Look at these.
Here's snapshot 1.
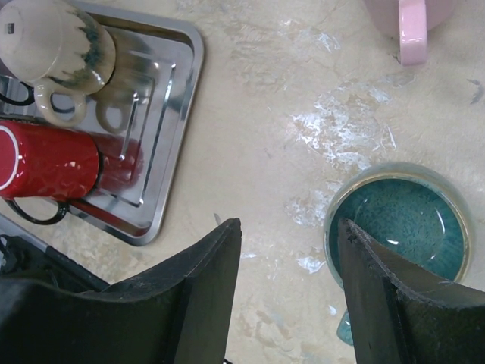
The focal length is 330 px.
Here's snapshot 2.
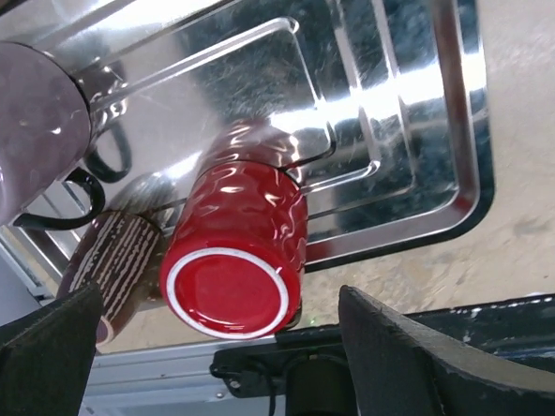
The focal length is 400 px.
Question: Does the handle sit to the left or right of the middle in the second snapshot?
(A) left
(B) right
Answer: A

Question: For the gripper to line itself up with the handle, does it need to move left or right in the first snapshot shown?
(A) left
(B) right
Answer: B

